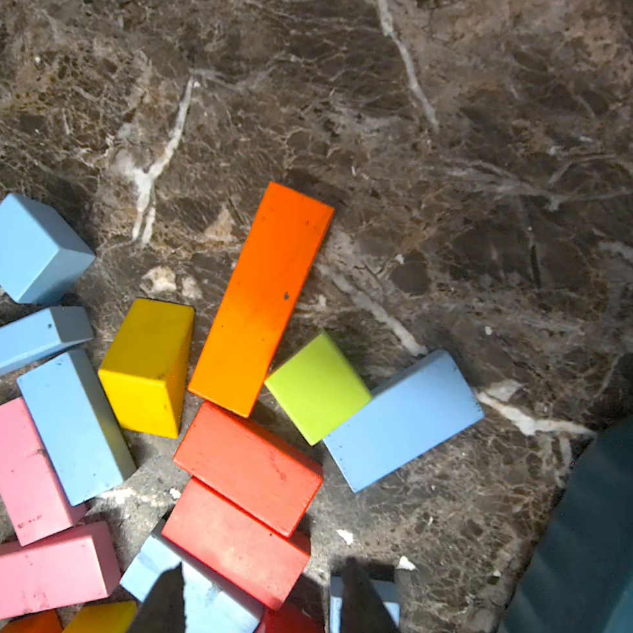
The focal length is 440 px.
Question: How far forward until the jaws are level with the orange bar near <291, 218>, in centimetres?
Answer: 11.7 centimetres

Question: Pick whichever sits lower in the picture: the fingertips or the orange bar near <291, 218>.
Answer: the fingertips

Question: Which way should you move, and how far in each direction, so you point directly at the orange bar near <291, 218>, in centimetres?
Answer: right: 1.2 centimetres and up: 4.9 centimetres

